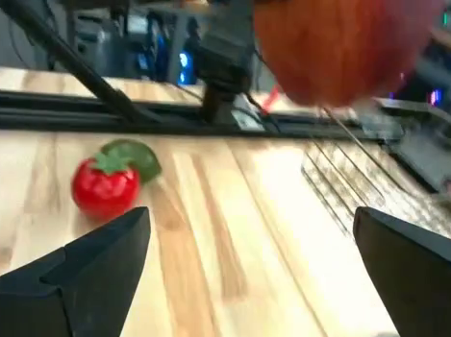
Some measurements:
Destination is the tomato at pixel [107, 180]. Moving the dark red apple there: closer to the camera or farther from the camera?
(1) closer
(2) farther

2

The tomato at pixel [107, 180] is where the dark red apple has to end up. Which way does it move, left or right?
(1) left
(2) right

1

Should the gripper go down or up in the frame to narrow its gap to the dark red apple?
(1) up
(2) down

1

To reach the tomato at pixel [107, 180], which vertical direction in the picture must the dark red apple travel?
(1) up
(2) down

2

